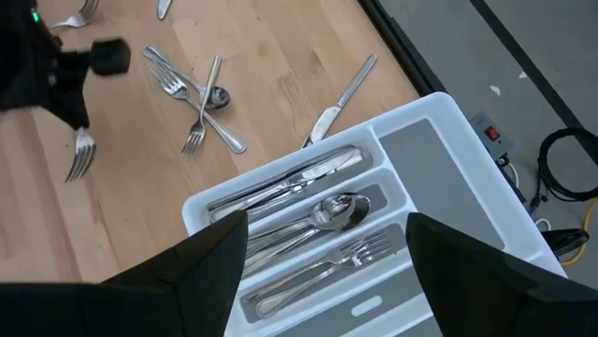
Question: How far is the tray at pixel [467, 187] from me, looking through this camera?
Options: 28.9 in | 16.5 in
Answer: 16.5 in

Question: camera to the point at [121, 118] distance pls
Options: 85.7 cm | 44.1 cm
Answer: 44.1 cm

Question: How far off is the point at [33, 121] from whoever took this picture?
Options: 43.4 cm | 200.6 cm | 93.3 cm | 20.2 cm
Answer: 43.4 cm

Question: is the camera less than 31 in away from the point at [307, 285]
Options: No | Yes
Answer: Yes

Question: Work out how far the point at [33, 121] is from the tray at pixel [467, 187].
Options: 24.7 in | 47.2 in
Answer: 24.7 in

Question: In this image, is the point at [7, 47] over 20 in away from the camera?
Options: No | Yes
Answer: No

